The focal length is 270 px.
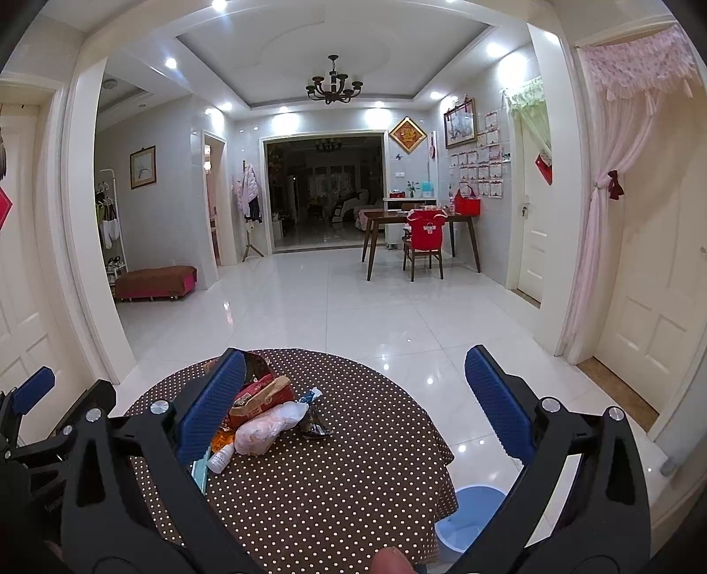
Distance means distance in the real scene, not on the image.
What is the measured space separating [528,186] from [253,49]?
10.572ft

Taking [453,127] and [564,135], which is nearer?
[564,135]

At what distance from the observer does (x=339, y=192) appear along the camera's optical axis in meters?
5.47

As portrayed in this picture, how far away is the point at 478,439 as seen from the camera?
0.99 meters

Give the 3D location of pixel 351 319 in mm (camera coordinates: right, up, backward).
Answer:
(-33, -376, -2284)

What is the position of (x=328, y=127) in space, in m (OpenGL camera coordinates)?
(-0.452, 2.556, -4.272)

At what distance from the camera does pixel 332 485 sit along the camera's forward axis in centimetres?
26.8

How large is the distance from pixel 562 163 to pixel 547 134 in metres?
0.79

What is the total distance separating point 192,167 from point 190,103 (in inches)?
35.57

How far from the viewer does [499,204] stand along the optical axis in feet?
8.90

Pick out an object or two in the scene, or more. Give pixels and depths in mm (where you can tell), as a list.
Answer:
- blue bin (468,517)
- pink curtain (595,213)
- red-covered chair (423,243): 2989 mm

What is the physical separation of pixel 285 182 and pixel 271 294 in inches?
122.18

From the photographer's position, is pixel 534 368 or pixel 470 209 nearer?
pixel 534 368

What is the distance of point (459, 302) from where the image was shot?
2472 mm

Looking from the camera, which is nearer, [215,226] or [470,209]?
[470,209]

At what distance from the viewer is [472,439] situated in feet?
3.28

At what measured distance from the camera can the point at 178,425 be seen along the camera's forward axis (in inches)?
2.31

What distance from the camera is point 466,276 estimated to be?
3.19 m
